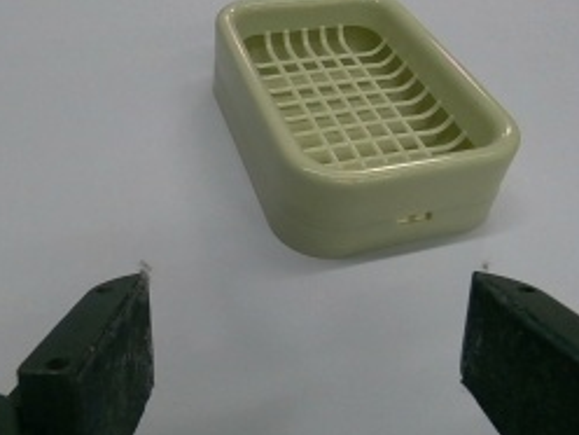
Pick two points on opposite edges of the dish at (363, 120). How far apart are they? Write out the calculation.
Physical size: about 10.4 cm
Edges: (229, 128), (517, 128)
Size in the image = 517 - 229 = 288 px
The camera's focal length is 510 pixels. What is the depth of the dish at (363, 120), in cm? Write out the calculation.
Depth = focal length * physical size / size in the image = 510 * 10.4 / 288 = 18.4 cm
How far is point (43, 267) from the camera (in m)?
0.166
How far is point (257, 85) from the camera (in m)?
0.178
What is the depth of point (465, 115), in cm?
18.3
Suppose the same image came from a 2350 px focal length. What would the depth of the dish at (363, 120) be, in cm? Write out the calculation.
Depth = focal length * physical size / size in the image = 2350 * 10.4 / 288 = 84.9 cm
